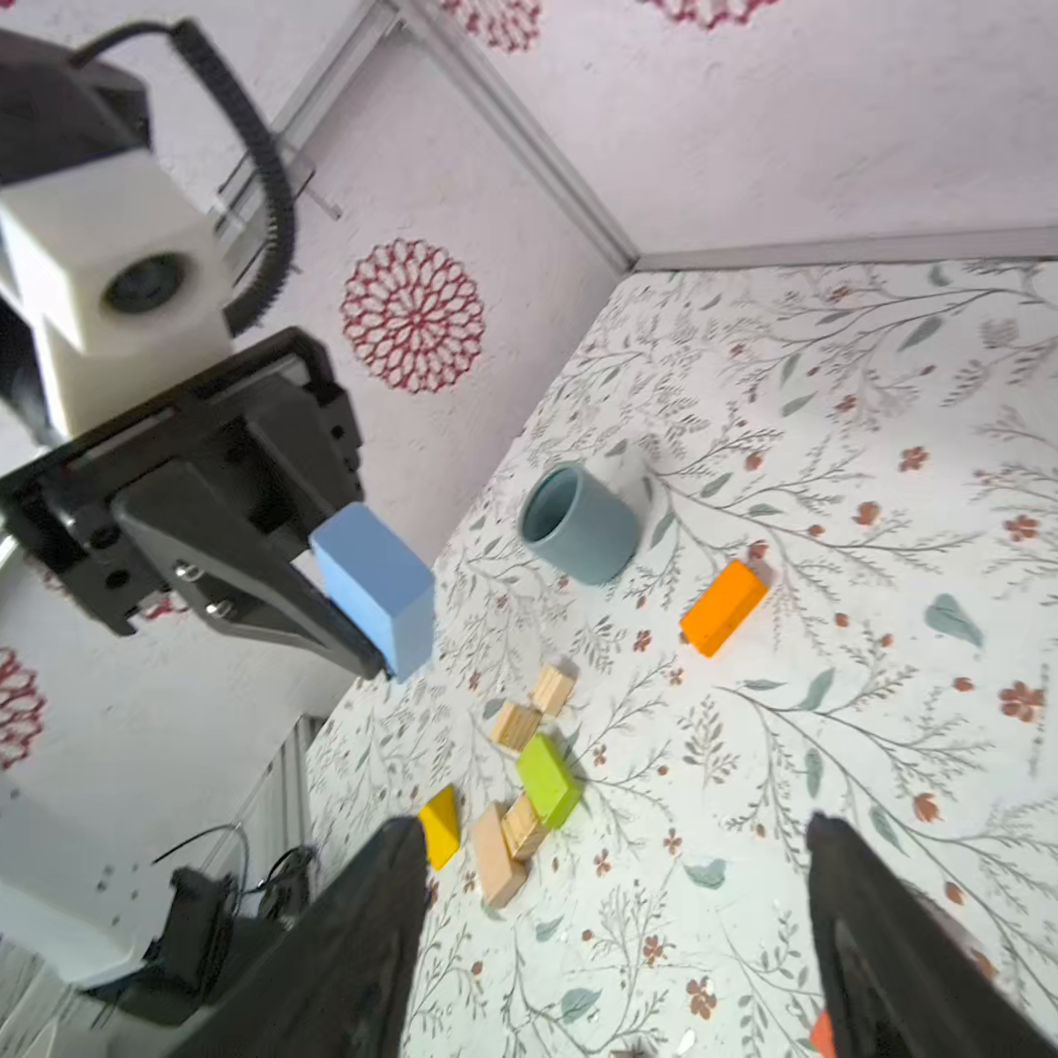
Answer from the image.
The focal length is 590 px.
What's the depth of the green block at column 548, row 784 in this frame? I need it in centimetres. 40.9 centimetres
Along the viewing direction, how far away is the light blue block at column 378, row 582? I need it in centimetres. 14.4 centimetres
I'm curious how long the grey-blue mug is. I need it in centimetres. 10.1 centimetres
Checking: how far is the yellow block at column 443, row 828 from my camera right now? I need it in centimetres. 46.4 centimetres
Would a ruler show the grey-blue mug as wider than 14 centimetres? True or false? false
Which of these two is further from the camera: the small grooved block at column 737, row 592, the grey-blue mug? the grey-blue mug
